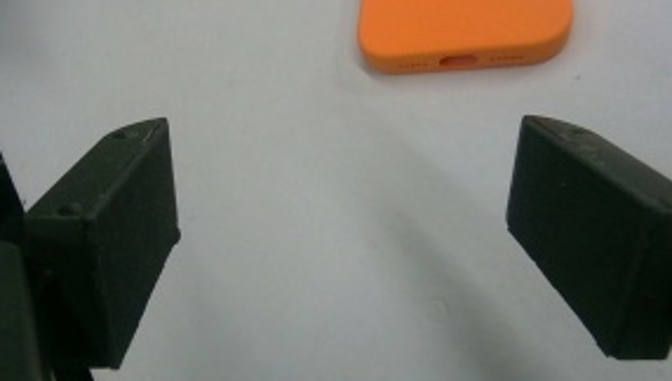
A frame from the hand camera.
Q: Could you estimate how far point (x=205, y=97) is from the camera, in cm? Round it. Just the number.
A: 21
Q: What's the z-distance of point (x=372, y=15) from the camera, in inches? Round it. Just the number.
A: 8
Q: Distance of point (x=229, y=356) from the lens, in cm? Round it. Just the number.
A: 16
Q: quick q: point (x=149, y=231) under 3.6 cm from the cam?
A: No
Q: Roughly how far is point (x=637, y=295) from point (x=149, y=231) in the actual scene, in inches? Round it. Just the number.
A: 3
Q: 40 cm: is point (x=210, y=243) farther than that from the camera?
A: No
